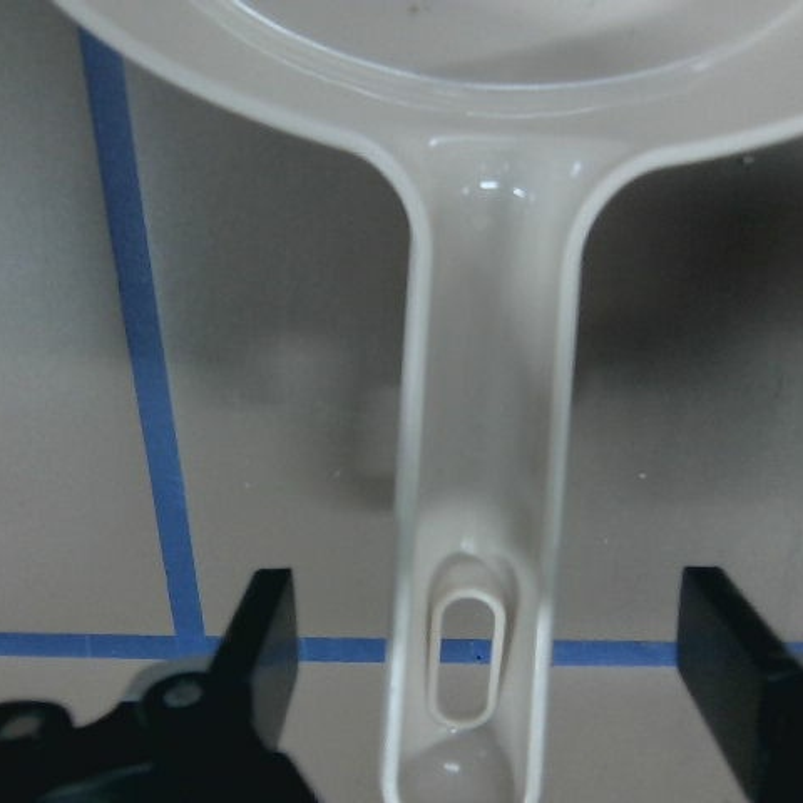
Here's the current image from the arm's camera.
Which side of the fingers is the dustpan handle located at x=482, y=501 on, and how far over, in mm?
=> Something like 2 mm left.
